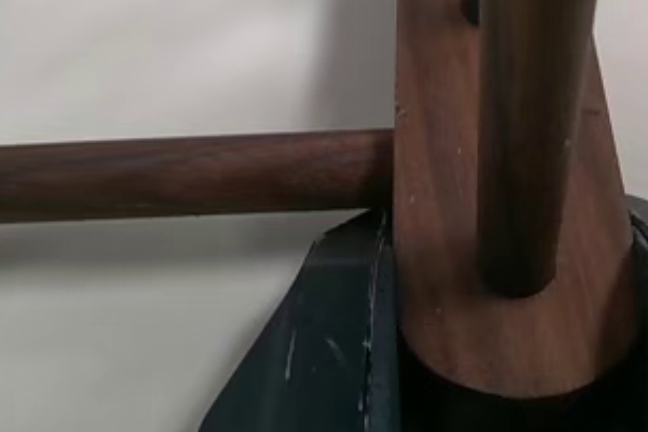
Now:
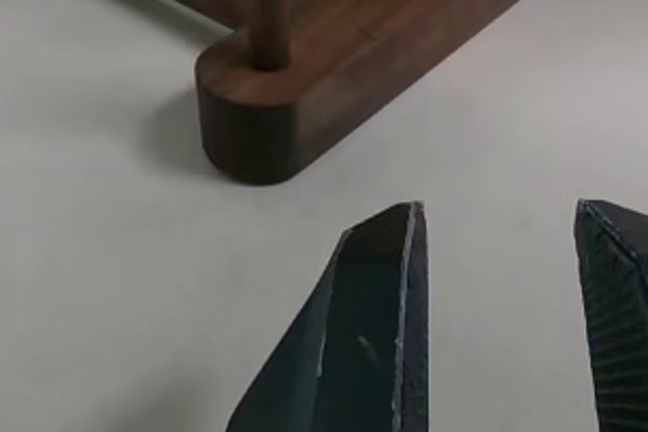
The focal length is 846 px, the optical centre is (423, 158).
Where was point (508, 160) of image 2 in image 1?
out of view
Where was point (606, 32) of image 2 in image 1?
out of view
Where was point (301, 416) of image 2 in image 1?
on the gripper
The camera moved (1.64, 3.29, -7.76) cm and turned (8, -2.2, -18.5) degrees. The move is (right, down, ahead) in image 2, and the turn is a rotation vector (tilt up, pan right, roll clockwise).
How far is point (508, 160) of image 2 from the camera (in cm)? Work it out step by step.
Same point in image 1: out of view, so can't triangulate
Depth by eye ≈ 17.6 cm
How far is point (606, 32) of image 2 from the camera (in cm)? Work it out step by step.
Same point in image 1: out of view, so can't triangulate
Depth by eye ≈ 21.6 cm
